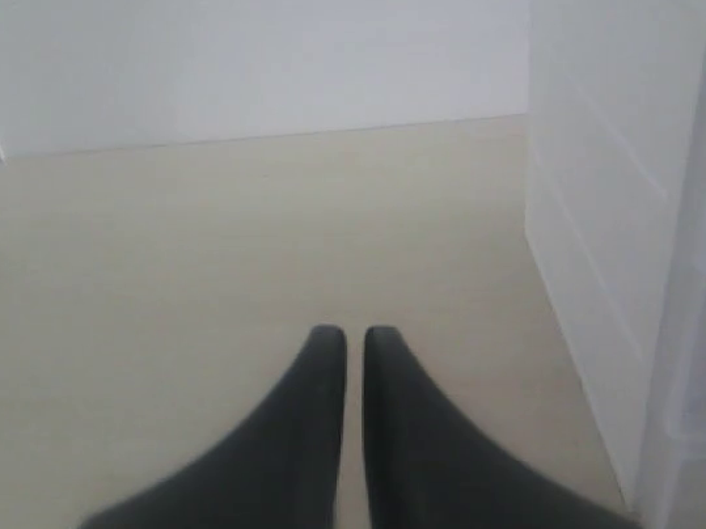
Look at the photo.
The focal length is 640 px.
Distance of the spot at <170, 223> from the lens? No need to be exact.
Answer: 56 centimetres.
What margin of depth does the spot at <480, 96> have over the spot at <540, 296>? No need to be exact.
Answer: 24 centimetres.
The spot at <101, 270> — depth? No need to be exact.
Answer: 51 centimetres.
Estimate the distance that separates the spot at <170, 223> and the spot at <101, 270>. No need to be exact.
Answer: 7 centimetres.
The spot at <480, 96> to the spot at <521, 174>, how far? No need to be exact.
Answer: 14 centimetres.
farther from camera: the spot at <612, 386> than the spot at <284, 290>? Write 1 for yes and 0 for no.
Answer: 0
